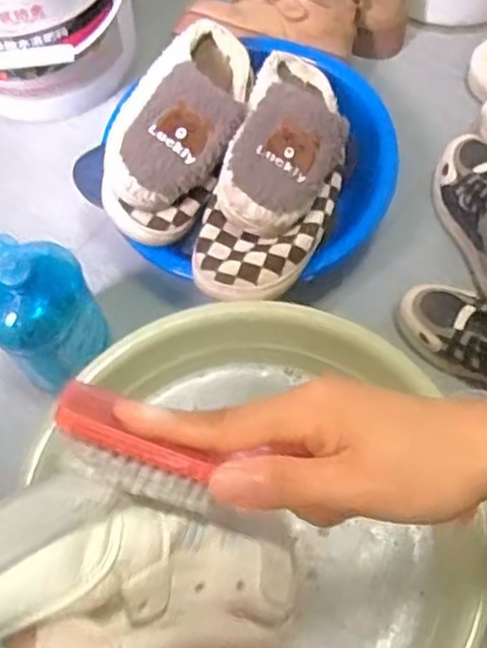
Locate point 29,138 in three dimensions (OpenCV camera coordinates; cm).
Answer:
(-29.0, -25.1, 95.9)

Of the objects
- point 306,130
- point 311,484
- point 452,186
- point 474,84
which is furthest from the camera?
point 474,84

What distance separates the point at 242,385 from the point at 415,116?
1.493ft

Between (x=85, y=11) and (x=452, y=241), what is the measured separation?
0.514m

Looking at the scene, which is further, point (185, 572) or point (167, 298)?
point (167, 298)

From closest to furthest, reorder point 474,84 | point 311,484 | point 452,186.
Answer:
point 311,484 → point 452,186 → point 474,84

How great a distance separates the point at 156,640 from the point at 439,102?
0.862m

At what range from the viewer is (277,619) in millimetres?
315

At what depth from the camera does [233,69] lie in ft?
2.675

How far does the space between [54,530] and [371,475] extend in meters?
0.123

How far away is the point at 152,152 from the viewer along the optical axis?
727 millimetres

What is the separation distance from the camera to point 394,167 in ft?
2.802

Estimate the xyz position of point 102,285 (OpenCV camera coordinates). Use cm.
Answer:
(-17.2, -4.7, 86.2)

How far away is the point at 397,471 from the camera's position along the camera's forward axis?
0.283 meters

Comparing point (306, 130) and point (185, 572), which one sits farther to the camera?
point (306, 130)

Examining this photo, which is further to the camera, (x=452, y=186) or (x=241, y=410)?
(x=452, y=186)

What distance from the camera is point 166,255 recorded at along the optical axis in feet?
2.534

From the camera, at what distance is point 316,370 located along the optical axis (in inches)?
28.17

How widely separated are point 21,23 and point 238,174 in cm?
32.9

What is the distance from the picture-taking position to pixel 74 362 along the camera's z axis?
0.736 meters

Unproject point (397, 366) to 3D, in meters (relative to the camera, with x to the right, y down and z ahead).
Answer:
(0.145, 0.040, 0.667)

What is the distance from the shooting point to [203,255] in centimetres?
72.5

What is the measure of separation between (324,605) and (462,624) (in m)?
0.120
